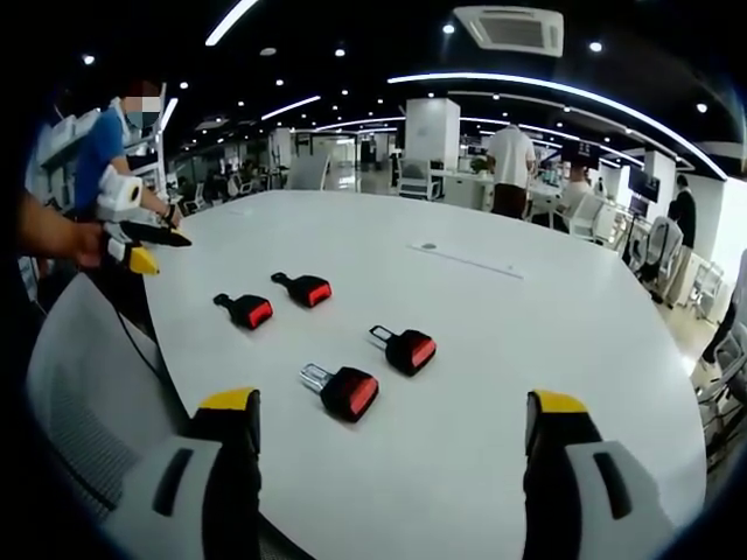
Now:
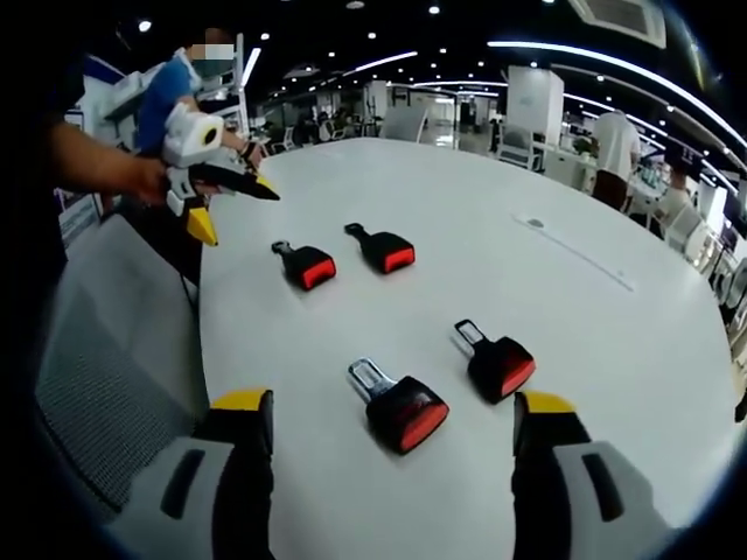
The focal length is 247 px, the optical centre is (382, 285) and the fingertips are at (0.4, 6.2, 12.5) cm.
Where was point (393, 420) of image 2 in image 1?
[342, 395]
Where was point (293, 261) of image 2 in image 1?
[237, 308]
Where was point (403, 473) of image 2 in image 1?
[359, 434]
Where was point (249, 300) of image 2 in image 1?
[206, 343]
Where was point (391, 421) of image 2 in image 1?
[340, 397]
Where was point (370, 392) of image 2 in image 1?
[320, 384]
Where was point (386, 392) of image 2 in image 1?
[331, 380]
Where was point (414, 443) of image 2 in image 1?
[361, 409]
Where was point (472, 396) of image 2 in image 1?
[393, 373]
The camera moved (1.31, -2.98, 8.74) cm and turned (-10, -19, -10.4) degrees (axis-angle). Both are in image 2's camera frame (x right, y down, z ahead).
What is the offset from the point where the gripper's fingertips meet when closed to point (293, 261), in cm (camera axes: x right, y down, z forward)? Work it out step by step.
Same point in image 1: (237, 308)
Lens distortion: too large to triangulate
Estimated depth ~ 29.9 cm
Right of the camera ~ -11.4 cm
Down from the camera ~ -3.0 cm
Offset = (right, down, depth) - fingertips = (-11.4, -3.0, 29.9) - (0.4, 6.2, 12.5) = (-11.8, -9.2, 17.4) cm
Between the fingers? no
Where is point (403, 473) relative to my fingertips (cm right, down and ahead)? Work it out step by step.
Same point in image 1: (359, 434)
Lens distortion: too large to triangulate
Estimated depth ~ 14.3 cm
Right of the camera ~ 1.5 cm
Down from the camera ~ 13.8 cm
Offset = (right, down, depth) - fingertips = (1.5, 13.8, 14.3) - (0.4, 6.2, 12.5) = (1.1, 7.6, 1.8) cm
Between the fingers? no
